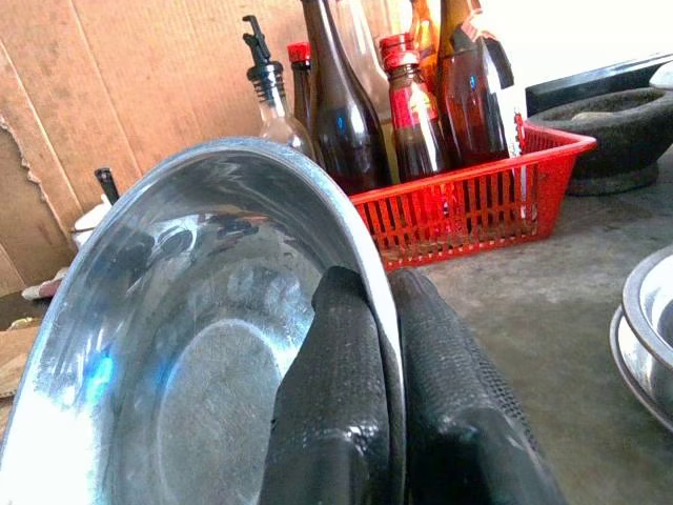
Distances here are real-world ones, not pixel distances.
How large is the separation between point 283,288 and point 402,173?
10.87 inches

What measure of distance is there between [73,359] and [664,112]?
1.608 feet

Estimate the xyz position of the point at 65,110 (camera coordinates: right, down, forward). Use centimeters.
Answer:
(-37.6, -19.0, 59.1)

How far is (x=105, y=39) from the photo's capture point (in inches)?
21.70

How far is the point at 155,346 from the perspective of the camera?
167 mm

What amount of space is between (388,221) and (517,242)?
11.8cm

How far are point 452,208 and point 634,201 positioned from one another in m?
0.18

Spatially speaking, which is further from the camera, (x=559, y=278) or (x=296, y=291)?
(x=559, y=278)

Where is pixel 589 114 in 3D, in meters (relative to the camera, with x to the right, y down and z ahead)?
(0.285, -0.149, 0.475)

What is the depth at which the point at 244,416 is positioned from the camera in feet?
0.45

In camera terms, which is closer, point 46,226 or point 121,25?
point 121,25

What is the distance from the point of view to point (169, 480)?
146mm

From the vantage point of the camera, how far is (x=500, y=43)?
1.167 ft

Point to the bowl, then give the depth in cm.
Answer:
[188, 357], 16.2 cm

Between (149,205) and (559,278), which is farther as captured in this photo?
(559,278)

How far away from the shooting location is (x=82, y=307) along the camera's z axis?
0.529 ft

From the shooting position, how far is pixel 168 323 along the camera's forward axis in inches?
6.60

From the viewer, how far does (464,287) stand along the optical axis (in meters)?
0.33
